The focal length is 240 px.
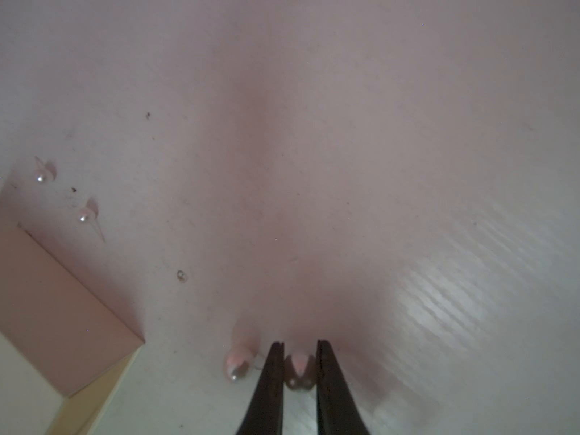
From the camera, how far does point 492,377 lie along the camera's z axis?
89 mm

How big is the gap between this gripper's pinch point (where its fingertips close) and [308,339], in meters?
0.010

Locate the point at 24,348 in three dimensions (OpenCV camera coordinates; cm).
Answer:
(-9.9, 4.6, 9.4)

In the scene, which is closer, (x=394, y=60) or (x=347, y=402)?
(x=347, y=402)

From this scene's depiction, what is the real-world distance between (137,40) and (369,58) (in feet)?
0.362

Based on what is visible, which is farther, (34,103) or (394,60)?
(34,103)

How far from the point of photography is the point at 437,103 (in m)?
0.091

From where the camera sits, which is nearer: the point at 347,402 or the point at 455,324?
the point at 347,402

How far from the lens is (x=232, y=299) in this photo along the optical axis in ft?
0.367

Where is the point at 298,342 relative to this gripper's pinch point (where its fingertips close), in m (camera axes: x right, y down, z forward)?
(0.000, 0.000, 0.010)

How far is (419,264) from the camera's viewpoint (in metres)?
0.094

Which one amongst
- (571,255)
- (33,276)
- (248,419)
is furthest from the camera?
(33,276)

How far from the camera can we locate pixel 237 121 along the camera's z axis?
0.110 m

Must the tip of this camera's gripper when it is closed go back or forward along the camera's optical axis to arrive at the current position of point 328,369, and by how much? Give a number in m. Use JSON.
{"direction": "back", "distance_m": 0.019}

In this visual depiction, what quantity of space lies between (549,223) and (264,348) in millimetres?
120

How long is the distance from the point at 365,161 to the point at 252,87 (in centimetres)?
5.8

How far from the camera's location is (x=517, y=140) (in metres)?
0.085

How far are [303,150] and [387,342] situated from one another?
81mm

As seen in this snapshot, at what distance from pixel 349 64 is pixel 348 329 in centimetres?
10.2

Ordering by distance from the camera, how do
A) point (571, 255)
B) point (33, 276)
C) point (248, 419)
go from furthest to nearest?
point (33, 276), point (571, 255), point (248, 419)

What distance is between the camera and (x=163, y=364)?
121mm

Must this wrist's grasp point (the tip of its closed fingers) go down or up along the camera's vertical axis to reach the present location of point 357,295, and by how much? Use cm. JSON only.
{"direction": "up", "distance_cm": 2.0}

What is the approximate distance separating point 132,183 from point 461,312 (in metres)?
0.154

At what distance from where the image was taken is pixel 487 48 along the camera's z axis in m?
0.087

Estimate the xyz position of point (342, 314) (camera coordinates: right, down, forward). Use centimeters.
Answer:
(2.2, 3.8, 10.1)

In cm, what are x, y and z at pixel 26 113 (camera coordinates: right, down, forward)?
(-14.3, -5.2, 13.7)

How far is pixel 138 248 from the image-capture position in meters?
0.122
